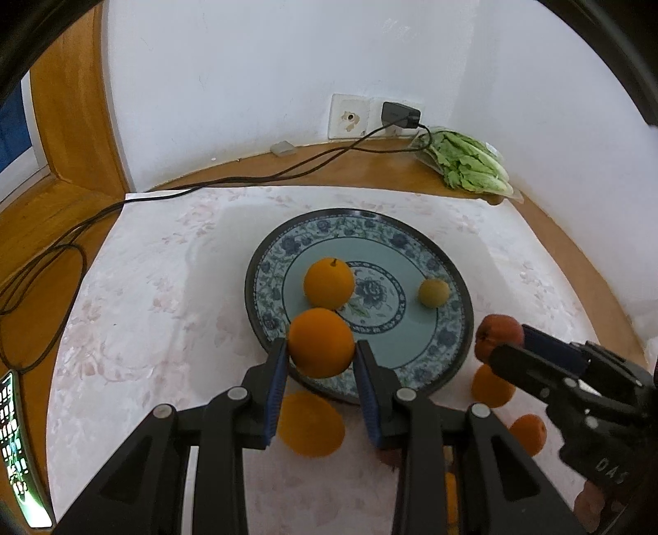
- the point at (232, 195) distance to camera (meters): 0.27
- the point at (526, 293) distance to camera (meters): 0.22
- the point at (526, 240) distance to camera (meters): 0.28
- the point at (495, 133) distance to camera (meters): 0.43
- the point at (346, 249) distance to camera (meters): 0.22
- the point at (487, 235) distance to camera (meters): 0.27
